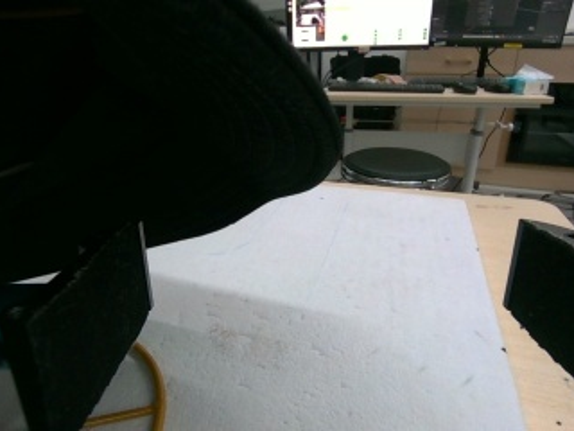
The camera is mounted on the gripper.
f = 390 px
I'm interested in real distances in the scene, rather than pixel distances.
The estimated distance from the spot at (445,365) to the spot at (531,160) is 256.5 centimetres.
The estimated depth of the spot at (433,272) from the camera is 30.2 centimetres.
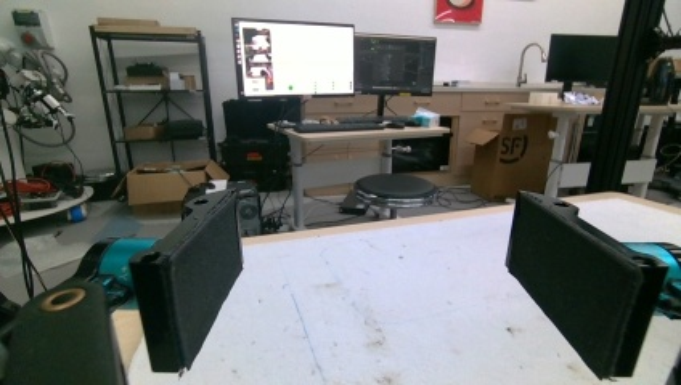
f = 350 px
The estimated distance from the spot at (614,37) to the spot at (477,71) is 110.3 centimetres.
The estimated depth of the spot at (477,71) from the camera is 348.0 centimetres.
